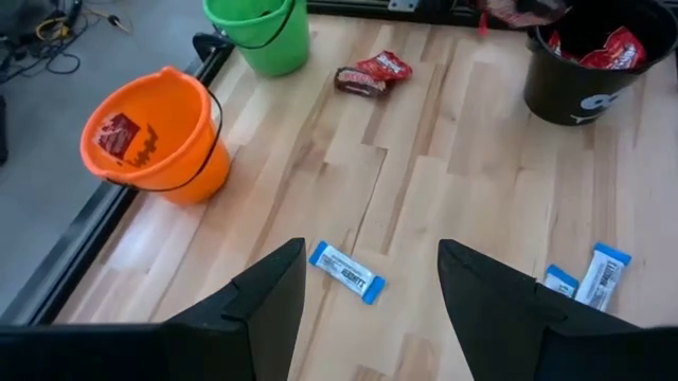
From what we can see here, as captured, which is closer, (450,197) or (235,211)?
(450,197)

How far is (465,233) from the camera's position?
0.425 meters

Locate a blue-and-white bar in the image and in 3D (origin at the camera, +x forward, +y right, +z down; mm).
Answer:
(346,272), at (415, 6, 95)

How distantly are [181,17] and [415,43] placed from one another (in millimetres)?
2237

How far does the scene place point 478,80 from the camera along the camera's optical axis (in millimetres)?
535

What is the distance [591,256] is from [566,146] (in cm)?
15.3

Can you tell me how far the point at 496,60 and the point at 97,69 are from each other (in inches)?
96.72

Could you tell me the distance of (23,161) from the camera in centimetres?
185.8

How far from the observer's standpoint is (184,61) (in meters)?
2.028

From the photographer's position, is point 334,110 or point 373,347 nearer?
point 373,347

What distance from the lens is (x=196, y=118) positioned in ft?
1.644

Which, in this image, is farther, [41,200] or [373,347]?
[41,200]

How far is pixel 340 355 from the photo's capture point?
0.384 m

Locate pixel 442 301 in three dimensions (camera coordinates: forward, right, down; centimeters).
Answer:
(39.3, 11.5, 12.3)

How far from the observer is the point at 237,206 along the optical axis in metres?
0.498

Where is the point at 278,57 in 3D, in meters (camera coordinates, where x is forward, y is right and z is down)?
(0.559, -0.105, -0.223)

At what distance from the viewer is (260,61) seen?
56.6 centimetres

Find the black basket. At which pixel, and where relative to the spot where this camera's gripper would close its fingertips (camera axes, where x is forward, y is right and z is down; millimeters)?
[593,69], offset (266, 268, -157)

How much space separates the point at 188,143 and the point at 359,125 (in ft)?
0.824
